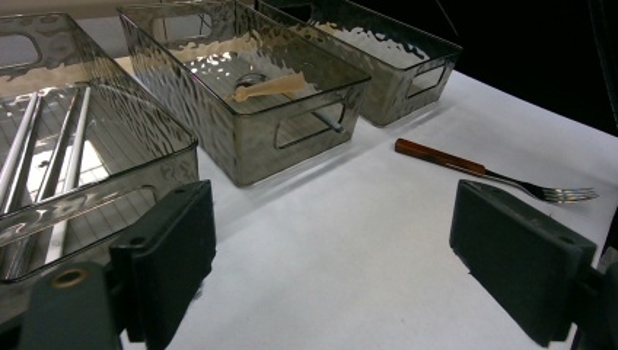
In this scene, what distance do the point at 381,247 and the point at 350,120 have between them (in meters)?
0.137

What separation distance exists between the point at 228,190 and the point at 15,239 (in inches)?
5.70

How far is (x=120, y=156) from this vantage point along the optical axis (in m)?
0.281

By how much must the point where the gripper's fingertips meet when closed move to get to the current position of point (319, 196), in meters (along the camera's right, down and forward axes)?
(0.001, 0.013, 0.174)

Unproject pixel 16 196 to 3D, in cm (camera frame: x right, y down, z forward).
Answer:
(-21.9, 1.7, 23.6)

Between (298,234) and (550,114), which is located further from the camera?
(550,114)

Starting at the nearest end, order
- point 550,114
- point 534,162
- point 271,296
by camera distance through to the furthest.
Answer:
1. point 271,296
2. point 534,162
3. point 550,114

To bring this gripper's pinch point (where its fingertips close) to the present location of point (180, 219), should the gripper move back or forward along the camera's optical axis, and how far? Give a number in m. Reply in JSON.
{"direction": "back", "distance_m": 0.038}

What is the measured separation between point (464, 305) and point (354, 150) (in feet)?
0.588

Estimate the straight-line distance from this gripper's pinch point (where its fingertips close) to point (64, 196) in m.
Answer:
0.137

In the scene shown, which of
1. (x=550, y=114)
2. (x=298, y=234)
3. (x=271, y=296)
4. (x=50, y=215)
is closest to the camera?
(x=50, y=215)

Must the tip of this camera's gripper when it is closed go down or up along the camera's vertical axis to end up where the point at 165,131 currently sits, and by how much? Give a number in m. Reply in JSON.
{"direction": "up", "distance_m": 0.038}

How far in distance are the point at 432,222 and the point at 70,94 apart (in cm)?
39.6

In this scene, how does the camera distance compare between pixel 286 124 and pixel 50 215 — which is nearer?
pixel 50 215

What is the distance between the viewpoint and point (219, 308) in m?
0.199

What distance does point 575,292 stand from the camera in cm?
6.4

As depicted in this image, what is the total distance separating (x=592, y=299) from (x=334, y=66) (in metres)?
0.312

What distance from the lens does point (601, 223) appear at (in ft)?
1.029

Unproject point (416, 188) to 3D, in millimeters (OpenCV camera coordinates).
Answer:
(107, 14, 312)

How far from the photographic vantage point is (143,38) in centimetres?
32.1

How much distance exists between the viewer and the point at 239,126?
235mm

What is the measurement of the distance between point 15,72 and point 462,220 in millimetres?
427

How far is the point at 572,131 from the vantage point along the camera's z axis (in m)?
0.459

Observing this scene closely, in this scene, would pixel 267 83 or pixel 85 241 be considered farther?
pixel 267 83

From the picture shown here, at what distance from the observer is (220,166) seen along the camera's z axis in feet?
0.947

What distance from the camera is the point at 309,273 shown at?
22.7 cm

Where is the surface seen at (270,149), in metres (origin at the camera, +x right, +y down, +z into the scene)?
(-0.032, -0.021, 0.269)
